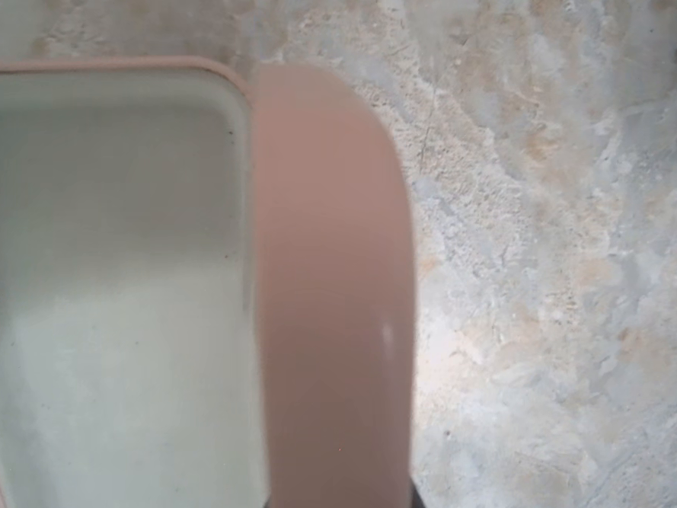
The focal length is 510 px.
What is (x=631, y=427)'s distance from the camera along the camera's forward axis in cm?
20.1

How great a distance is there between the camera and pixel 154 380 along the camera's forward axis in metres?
0.14

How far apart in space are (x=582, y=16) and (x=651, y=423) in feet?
0.48

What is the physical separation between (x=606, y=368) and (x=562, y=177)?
0.07 m

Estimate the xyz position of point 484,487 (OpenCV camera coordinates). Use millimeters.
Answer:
(55, 80, 197)

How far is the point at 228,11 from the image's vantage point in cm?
13.1

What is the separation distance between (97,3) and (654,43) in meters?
0.16

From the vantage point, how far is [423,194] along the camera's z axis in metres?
0.15

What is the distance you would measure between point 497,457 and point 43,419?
14.9cm

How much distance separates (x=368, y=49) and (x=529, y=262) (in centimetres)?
8.4

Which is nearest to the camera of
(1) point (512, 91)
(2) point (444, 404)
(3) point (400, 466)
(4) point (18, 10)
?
(3) point (400, 466)

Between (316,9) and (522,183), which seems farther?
(522,183)

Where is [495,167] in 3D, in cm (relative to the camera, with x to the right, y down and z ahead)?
(4.8, -2.5, 15.5)

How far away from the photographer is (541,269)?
0.559 ft

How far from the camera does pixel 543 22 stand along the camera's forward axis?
0.466 feet

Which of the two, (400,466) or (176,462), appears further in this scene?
(176,462)

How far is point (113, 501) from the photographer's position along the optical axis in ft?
0.50

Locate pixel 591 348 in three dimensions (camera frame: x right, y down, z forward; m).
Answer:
(0.091, 0.031, 0.185)

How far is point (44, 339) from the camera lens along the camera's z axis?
131mm

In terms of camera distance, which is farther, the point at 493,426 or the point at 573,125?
the point at 493,426

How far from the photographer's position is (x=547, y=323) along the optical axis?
178 mm

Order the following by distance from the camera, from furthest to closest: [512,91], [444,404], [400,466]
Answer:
[444,404] > [512,91] > [400,466]

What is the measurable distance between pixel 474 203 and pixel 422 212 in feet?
0.06
